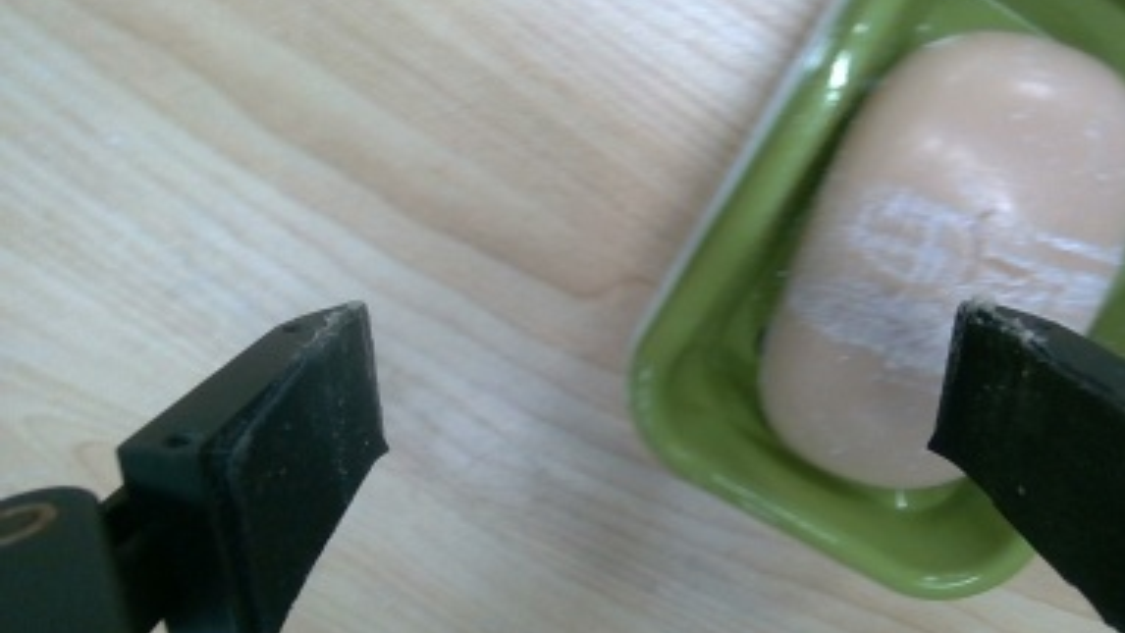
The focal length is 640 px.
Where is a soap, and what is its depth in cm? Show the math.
Location: (955, 254)
Endpoints: (855, 479), (1057, 41)
Span in the image = sqrt((1057 - 855)^2 + (479 - 41)^2) = 482 px
True span ≈ 9.3 cm
Distance from the camera = focal length * true span / span in the image = 640 * 9.3 / 482 = 12.3 cm
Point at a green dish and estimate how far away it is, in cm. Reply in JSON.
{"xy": [708, 387], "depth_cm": 14.3}
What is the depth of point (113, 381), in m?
0.175
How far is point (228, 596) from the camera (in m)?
0.062
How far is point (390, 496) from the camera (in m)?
0.179
